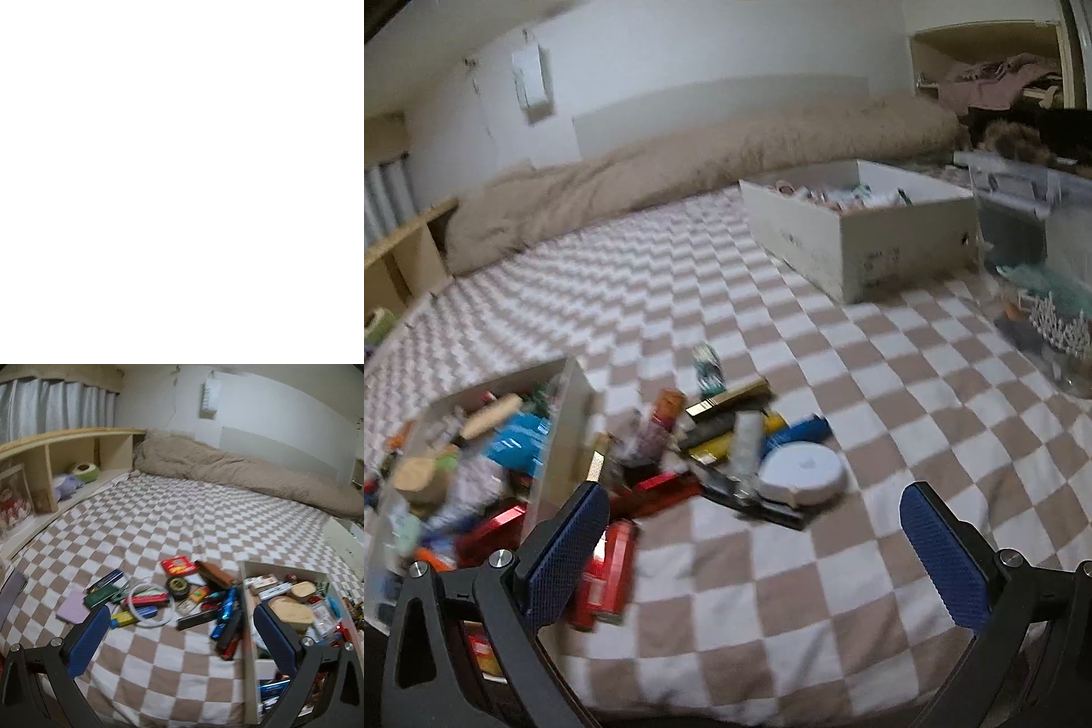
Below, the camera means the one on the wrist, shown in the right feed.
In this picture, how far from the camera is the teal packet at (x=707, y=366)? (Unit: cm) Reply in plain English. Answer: Relative to the camera, the teal packet at (x=707, y=366) sits at a depth of 34 centimeters.
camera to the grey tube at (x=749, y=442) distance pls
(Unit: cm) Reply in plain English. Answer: The grey tube at (x=749, y=442) has a depth from the camera of 24 centimeters.
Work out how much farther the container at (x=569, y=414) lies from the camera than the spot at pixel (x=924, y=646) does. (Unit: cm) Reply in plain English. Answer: The camera's distance to the container at (x=569, y=414) is greater than its distance to the spot at pixel (x=924, y=646) by 18 centimeters.
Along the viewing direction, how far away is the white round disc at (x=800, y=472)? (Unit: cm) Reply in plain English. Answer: The z-distance from the camera to the white round disc at (x=800, y=472) is 21 centimeters.
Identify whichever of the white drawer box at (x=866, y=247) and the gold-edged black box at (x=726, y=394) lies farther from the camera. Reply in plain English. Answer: Looking at the white drawer box at (x=866, y=247) and the gold-edged black box at (x=726, y=394), the one further back is the white drawer box.
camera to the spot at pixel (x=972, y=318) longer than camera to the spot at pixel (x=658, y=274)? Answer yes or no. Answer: No.
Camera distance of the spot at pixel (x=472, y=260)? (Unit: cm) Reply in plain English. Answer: The distance between the lens and the spot at pixel (x=472, y=260) is 92 centimeters.
